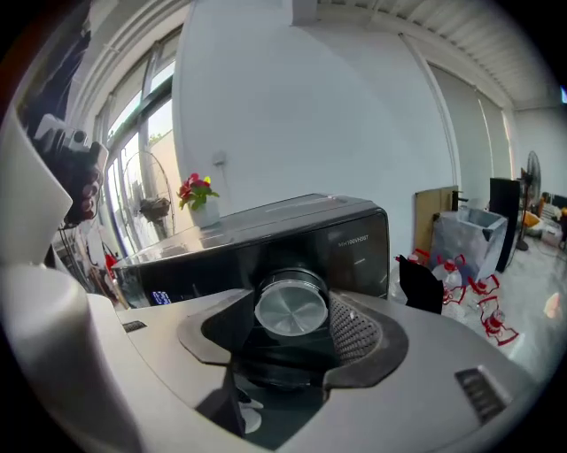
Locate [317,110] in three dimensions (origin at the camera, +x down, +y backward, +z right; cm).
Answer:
(-74.0, -69.8, 18.1)

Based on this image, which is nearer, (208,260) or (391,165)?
(208,260)

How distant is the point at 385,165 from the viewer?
2.518 ft

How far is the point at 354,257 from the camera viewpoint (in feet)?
0.383

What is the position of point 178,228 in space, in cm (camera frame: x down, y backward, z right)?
(3.5, -97.1, -96.7)

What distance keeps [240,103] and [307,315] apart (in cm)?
114.7

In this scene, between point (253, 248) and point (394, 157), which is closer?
point (253, 248)

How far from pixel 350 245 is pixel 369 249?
2.2 centimetres

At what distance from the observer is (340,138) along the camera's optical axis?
0.743 meters

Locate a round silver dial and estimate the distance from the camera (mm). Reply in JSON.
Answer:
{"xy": [290, 306], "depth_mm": 102}

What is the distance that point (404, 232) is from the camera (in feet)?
2.915

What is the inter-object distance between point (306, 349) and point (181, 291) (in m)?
0.177

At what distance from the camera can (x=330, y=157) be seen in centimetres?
78.0

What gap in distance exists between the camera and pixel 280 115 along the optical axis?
2.368ft

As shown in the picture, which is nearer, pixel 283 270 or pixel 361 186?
pixel 283 270

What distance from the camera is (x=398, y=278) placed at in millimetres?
622

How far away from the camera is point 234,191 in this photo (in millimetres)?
873

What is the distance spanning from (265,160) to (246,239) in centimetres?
82.0
